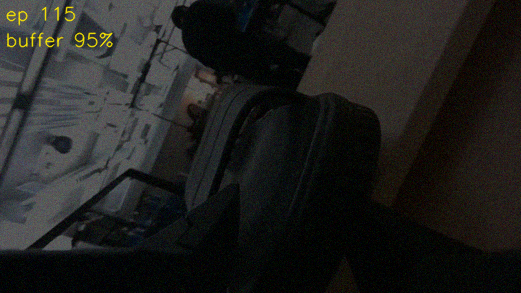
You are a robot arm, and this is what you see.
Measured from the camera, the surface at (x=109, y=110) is 3570mm away.
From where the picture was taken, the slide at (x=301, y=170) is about 85mm away.
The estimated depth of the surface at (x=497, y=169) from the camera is 109mm.
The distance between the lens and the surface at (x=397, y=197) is 153mm.
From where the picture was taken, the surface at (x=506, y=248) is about 96mm away.
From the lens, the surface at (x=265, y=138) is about 128mm away.
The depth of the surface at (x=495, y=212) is 104mm.
